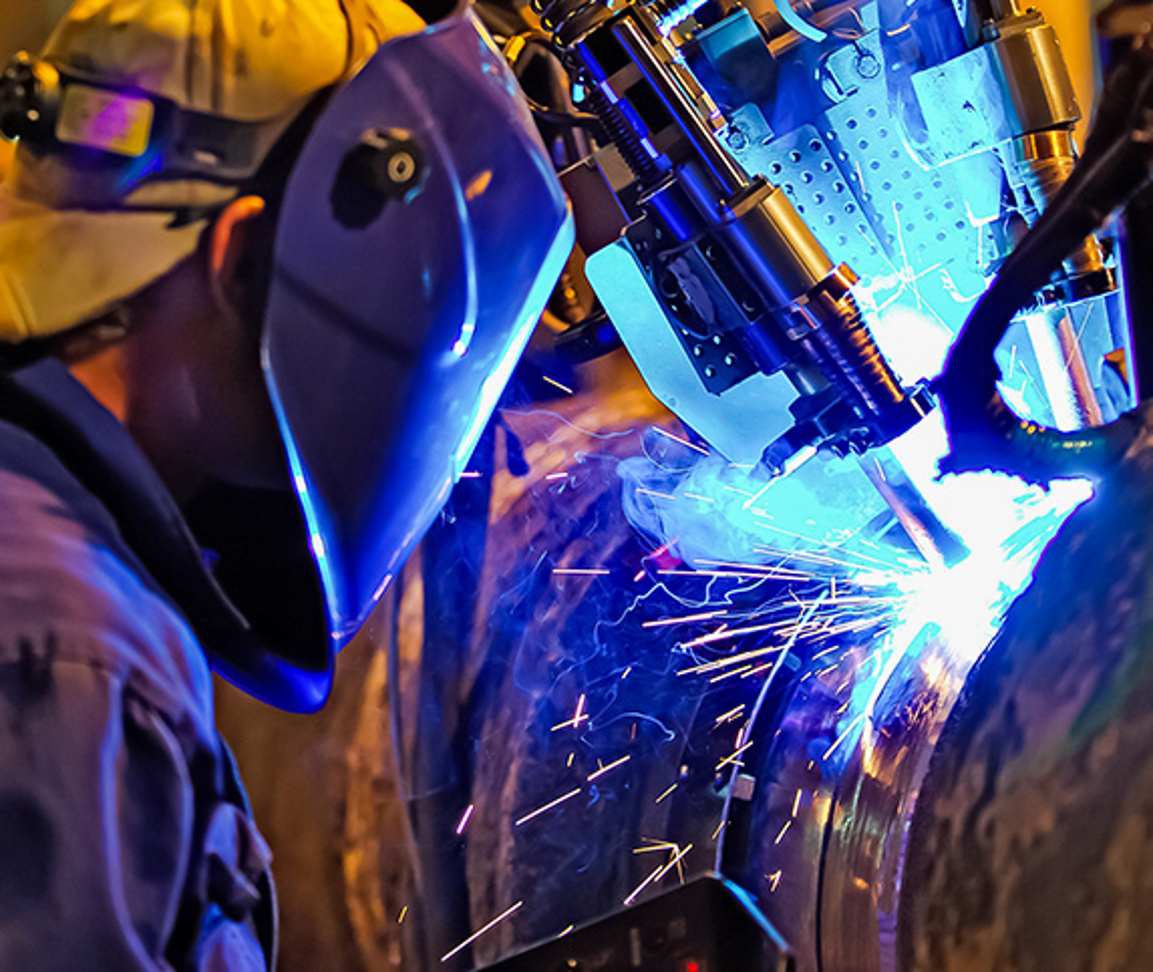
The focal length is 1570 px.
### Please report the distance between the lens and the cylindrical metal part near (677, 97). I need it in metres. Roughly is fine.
Its depth is about 0.81 m.

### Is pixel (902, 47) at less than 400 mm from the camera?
no

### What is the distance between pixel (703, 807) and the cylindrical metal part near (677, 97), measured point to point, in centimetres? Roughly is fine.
Roughly 43 cm in a straight line.

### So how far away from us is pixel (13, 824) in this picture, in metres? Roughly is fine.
I'd say 0.66 m.

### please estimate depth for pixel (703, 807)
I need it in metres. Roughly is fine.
0.97 m.

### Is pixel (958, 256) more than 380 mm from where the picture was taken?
yes

